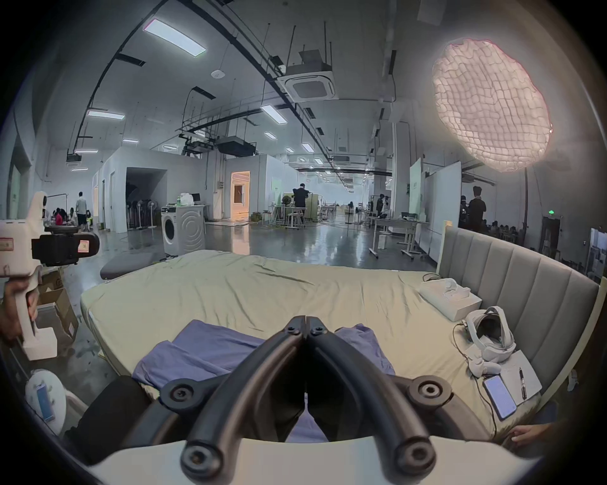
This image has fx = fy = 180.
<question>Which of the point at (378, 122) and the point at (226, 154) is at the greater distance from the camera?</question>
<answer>point at (226, 154)</answer>
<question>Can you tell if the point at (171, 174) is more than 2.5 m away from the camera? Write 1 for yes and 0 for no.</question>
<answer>1</answer>
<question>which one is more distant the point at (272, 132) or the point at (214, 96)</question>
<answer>point at (272, 132)</answer>
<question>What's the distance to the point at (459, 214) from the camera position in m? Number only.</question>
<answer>2.00</answer>
